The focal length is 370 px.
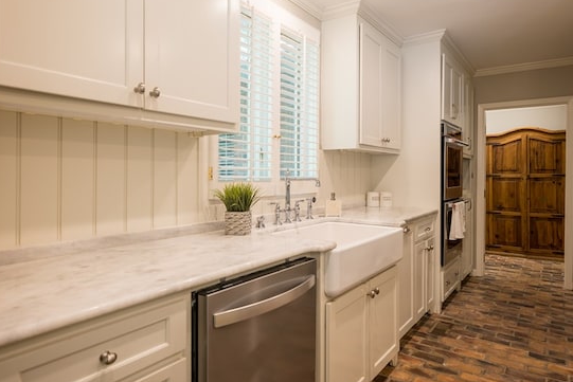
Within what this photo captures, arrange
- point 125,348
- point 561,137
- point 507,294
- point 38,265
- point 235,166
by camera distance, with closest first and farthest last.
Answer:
1. point 125,348
2. point 38,265
3. point 235,166
4. point 507,294
5. point 561,137

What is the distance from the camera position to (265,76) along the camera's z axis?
7.44 feet

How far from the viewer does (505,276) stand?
4458mm

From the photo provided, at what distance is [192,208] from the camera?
1.88 meters

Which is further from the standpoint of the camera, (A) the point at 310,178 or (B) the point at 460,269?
(B) the point at 460,269

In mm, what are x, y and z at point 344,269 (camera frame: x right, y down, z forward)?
(264, 353, 1682)

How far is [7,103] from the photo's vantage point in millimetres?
1036

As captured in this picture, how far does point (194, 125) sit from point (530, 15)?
2882mm

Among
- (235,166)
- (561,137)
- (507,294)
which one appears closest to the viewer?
(235,166)

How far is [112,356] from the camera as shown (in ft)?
3.10

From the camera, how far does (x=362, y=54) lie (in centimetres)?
275

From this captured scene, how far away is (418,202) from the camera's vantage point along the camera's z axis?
337 cm

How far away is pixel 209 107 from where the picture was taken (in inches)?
61.6

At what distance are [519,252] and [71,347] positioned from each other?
20.3 ft

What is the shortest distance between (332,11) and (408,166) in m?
1.56

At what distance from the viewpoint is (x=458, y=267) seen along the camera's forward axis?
379 cm

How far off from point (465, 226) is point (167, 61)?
3.62 m

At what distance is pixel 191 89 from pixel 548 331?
3224 mm

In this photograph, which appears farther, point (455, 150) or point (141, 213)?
point (455, 150)

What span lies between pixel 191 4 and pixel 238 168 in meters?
0.91

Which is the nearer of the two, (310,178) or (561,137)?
(310,178)

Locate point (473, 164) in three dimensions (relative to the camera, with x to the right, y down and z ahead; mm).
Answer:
(2269, -323, 4417)

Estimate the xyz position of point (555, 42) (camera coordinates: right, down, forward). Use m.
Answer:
(2.57, -1.42, 3.43)
